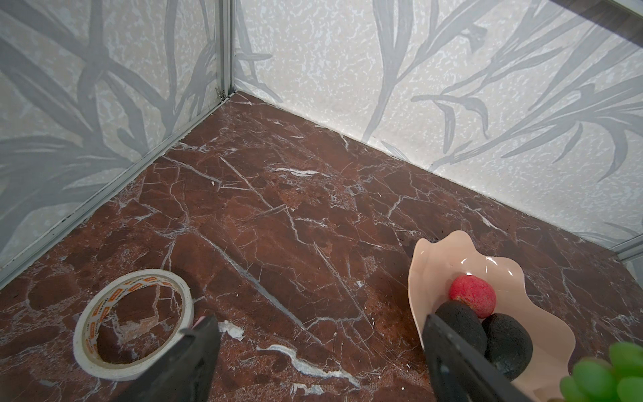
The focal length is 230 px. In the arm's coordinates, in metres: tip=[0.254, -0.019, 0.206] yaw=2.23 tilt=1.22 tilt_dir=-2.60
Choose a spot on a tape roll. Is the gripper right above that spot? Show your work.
Tape roll: pixel (134, 320)
Going straight down, the gripper lands at: (260, 385)
Error right in the image ≈ -0.139 m
Error up in the image ≈ 0.049 m
Image right, in the arm's axes = (cos(yaw), sin(yaw)) = (cos(2.23), sin(2.23)) = (-0.612, 0.790)
Image up, in the arm's axes = (-sin(yaw), cos(yaw)) = (-0.790, -0.612)
Move = error right × image right + error up × image up = -0.139 × (-0.612, 0.790) + 0.049 × (-0.790, -0.612) = (0.046, -0.140) m
Goal = tip + move = (0.254, -0.019) + (0.046, -0.140) = (0.300, -0.159) m
Distance to move = √(0.046² + (-0.140)²) = 0.147 m
Lined up (within 0.02 m)? 0.147 ≥ 0.02, so no
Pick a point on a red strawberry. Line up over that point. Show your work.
Red strawberry: pixel (473, 290)
Going straight down, the gripper lands at: (260, 385)
Error right in the image ≈ 0.275 m
Error up in the image ≈ 0.100 m
Image right, in the arm's axes = (cos(yaw), sin(yaw)) = (cos(2.23), sin(2.23)) = (-0.612, 0.790)
Image up, in the arm's axes = (-sin(yaw), cos(yaw)) = (-0.790, -0.612)
Move = error right × image right + error up × image up = 0.275 × (-0.612, 0.790) + 0.100 × (-0.790, -0.612) = (-0.247, 0.156) m
Goal = tip + move = (0.254, -0.019) + (-0.247, 0.156) = (0.007, 0.137) m
Distance to move = √((-0.247)² + 0.156²) = 0.292 m
Already lined up (within 0.02 m)? 0.292 ≥ 0.02, so no
